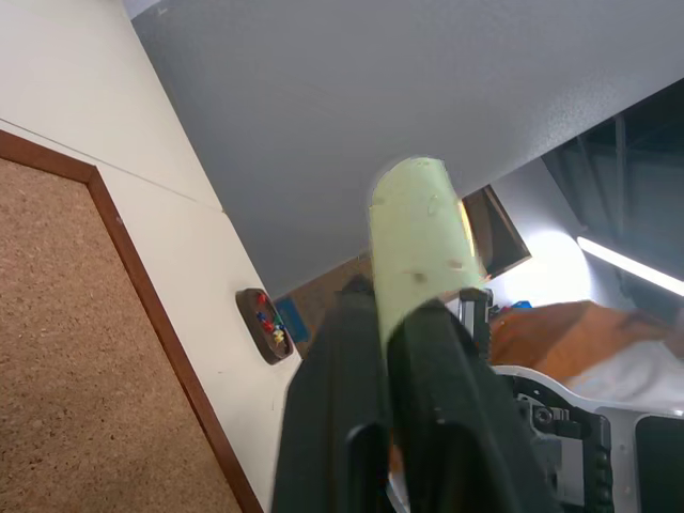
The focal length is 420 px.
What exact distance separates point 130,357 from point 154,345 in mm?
25

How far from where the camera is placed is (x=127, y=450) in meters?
0.196

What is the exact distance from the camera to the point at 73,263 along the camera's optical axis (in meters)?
0.227

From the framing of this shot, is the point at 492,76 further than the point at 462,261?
Yes

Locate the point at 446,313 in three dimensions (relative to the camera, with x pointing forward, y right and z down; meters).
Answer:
(0.071, 0.018, 0.009)

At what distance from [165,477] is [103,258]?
0.429ft

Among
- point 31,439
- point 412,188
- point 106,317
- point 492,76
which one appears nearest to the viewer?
point 412,188

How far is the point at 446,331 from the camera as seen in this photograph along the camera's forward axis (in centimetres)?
6.7

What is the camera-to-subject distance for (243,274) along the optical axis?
0.556m

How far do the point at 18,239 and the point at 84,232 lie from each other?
0.050 m

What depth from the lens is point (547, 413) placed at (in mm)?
177

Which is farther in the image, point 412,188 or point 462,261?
point 412,188

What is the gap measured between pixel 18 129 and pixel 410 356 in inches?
12.34

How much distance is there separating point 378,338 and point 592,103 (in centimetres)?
92.9

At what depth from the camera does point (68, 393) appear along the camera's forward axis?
0.596 ft

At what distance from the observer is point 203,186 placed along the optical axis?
612 mm

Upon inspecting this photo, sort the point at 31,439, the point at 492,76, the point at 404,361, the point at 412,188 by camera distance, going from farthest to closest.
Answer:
1. the point at 492,76
2. the point at 31,439
3. the point at 412,188
4. the point at 404,361

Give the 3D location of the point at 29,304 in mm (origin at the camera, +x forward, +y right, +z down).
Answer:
(186, -139, 20)

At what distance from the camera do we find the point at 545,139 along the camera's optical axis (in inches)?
32.13

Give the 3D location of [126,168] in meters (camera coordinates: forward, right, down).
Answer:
(0.386, -0.197, -0.084)

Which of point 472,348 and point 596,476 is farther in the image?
point 596,476

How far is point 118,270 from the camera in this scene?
0.854ft

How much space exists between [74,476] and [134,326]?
0.324 ft
